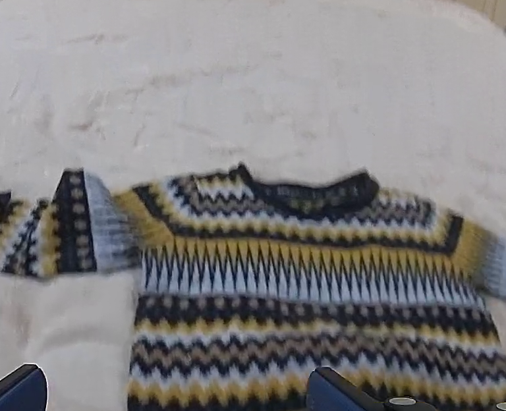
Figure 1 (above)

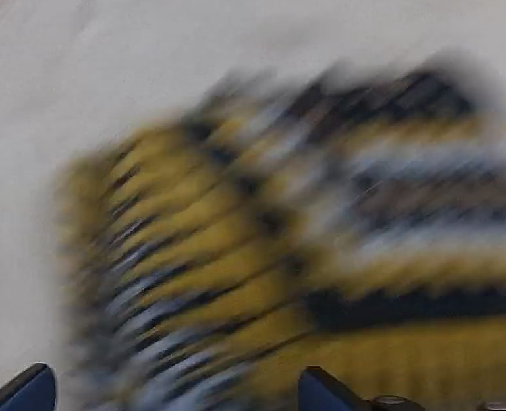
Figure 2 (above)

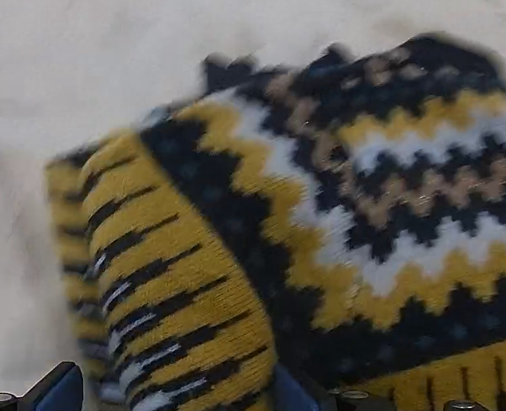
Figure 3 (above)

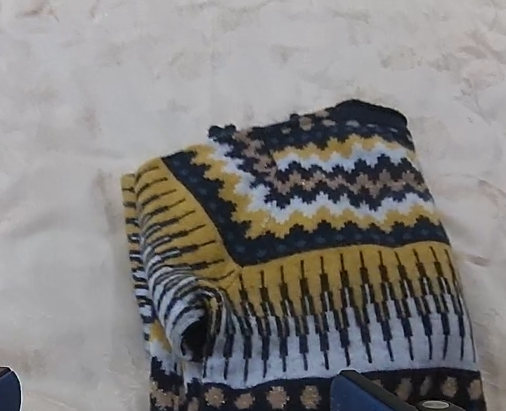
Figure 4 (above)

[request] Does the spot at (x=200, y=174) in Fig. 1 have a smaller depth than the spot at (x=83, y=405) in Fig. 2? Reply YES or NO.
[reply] NO
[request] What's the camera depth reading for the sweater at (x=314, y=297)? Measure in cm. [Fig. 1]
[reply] 46 cm
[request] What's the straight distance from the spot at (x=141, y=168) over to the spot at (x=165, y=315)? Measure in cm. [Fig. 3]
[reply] 5 cm
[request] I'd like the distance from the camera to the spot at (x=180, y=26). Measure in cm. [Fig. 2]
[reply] 29 cm
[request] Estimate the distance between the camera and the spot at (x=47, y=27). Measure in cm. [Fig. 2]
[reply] 26 cm
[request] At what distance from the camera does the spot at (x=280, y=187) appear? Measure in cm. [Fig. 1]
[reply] 59 cm
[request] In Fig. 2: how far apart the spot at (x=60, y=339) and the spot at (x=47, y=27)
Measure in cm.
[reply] 20 cm
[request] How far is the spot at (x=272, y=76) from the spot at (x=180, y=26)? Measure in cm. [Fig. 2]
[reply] 7 cm
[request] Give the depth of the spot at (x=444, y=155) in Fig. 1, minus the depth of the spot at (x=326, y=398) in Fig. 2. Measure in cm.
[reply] 64 cm
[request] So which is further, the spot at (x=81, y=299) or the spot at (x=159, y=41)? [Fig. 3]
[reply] the spot at (x=159, y=41)
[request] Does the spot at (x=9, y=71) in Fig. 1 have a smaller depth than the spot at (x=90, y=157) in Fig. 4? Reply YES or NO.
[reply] NO
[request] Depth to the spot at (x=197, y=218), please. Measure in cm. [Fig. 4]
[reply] 32 cm
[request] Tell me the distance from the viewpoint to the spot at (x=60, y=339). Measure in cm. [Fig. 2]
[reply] 15 cm
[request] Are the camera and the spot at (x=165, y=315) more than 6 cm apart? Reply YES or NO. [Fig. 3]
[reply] YES
